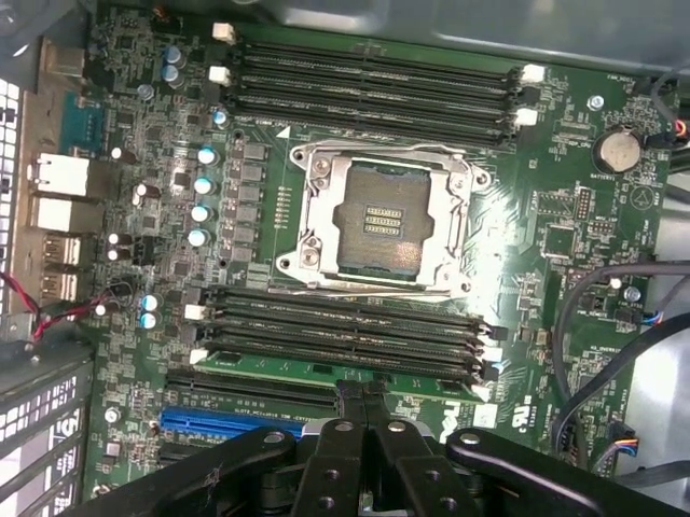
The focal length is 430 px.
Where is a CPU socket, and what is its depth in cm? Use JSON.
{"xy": [384, 220], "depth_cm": 21.7}
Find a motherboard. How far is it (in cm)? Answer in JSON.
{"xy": [339, 207], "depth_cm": 21.6}
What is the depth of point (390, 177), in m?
0.216
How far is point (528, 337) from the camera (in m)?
0.223
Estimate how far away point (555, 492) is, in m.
0.081
